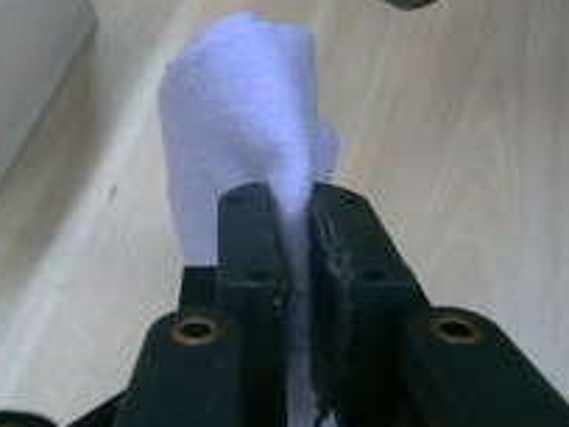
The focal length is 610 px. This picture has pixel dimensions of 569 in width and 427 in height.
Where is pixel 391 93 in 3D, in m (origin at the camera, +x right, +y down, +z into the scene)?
(0.043, -0.049, 0.247)

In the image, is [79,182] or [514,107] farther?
[514,107]

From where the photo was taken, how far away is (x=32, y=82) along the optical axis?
0.21 m

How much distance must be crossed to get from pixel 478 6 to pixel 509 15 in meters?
0.01

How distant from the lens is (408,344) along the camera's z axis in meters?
0.07

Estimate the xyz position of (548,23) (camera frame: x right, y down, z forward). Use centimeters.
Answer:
(11.6, -8.4, 27.3)

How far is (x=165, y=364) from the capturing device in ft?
0.20

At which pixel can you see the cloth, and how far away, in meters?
[249, 118], 0.093 meters

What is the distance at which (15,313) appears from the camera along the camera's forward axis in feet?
0.62

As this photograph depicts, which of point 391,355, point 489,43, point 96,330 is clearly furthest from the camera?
point 489,43

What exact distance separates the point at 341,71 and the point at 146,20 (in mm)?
83

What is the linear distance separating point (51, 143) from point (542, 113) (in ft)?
0.64

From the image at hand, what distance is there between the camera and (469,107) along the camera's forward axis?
0.25 metres

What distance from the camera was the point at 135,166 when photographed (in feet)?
0.71

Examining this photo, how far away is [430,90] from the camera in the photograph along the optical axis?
0.25 meters

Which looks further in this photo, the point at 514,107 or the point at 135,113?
the point at 514,107

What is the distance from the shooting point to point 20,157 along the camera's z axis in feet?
0.70

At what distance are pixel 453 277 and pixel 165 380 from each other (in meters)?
0.17
